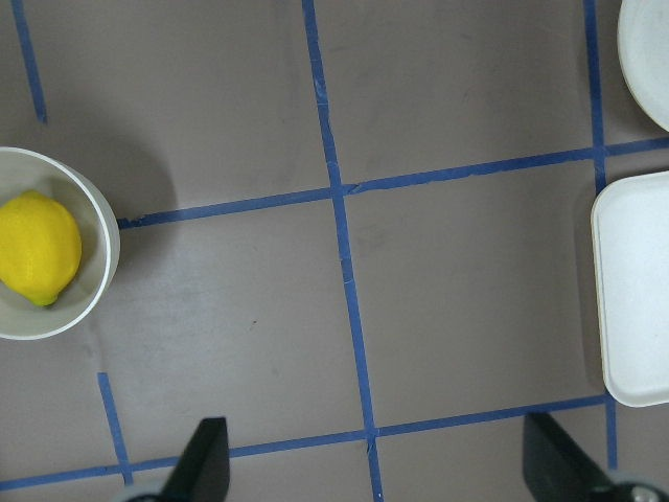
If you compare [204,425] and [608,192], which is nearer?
[204,425]

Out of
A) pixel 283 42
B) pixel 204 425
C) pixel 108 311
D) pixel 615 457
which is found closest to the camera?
pixel 204 425

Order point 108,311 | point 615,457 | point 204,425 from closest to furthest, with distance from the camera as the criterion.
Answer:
1. point 204,425
2. point 108,311
3. point 615,457

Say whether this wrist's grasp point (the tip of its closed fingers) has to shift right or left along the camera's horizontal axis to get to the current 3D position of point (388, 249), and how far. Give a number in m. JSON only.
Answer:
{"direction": "right", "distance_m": 0.036}

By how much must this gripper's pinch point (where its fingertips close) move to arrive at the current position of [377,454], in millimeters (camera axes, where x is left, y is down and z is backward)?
(-29, 145, -324)

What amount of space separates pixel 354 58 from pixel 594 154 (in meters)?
0.230

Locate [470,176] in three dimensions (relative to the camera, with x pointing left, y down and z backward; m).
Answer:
(-0.120, -0.067, -0.437)

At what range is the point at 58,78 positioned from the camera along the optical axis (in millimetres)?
418

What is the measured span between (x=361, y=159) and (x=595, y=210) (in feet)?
0.711

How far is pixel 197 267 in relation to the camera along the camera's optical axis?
1.470 feet

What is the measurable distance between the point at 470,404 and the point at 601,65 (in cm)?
33.1

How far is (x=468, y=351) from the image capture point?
46.6cm

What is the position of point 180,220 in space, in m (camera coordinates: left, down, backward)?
(0.142, -0.028, -0.440)

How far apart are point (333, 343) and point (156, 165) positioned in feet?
0.752

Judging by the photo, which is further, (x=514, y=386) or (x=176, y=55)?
(x=514, y=386)

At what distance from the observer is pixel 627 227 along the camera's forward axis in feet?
1.458

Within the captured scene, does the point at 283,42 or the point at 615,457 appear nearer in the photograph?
the point at 283,42

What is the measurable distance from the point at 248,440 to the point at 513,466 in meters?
0.267

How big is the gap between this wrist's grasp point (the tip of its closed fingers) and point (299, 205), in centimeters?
30.0

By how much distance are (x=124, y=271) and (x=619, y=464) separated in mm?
523

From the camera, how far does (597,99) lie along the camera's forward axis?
426 millimetres

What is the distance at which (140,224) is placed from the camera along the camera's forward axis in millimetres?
441

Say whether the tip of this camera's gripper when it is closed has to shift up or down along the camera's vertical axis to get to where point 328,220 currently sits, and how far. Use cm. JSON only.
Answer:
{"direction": "up", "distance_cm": 8.6}

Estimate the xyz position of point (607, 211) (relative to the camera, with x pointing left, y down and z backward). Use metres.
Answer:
(-0.247, -0.036, -0.441)

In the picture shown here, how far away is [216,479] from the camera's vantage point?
13.3 cm

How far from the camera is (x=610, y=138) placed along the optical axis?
43.2 centimetres

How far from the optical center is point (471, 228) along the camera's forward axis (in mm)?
445
